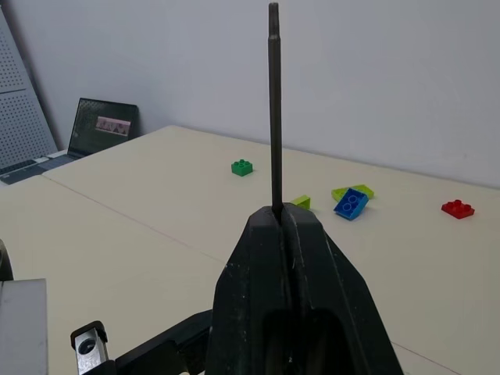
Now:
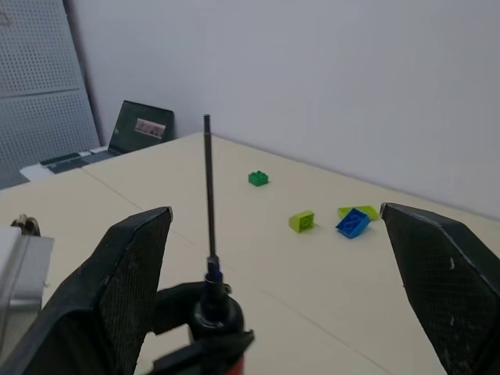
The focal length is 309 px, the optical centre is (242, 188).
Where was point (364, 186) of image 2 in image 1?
[351, 165]
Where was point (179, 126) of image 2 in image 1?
[145, 121]
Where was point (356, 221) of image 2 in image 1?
[355, 201]
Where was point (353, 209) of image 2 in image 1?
[349, 190]
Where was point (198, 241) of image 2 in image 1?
[190, 241]
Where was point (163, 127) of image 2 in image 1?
[128, 124]
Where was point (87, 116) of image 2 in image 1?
[38, 119]
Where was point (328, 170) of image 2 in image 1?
[312, 153]
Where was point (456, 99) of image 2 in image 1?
[441, 67]
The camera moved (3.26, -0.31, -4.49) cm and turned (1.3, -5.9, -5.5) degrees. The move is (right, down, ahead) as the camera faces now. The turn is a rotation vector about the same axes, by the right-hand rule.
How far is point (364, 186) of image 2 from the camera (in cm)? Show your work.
In image 1: (351, 165)
Lens distortion: small
With the camera's turn undone = (351, 165) rotated by (-1.3, 5.9, 5.5) degrees = (390, 184)
Shift in x = 390 - 364 = 26 px
Pixels from centre = 390 - 242 = 148 px
Depth = (focal length * move right - pixels from centre * move ahead) / shift = (309 * 3.26 - 148 * (-4.49)) / 26 = (1007.34 - (-664.52)) / 26 = 1671.86 / 26 = 64.3 cm
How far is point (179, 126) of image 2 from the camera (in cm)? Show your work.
In image 1: (145, 121)
Lens distortion: small
With the camera's turn undone = (145, 121) rotated by (-1.3, 5.9, 5.5) degrees = (186, 123)
Shift in x = 186 - 179 = 7 px, too small to triangulate
Depth by eye ~ 112.2 cm
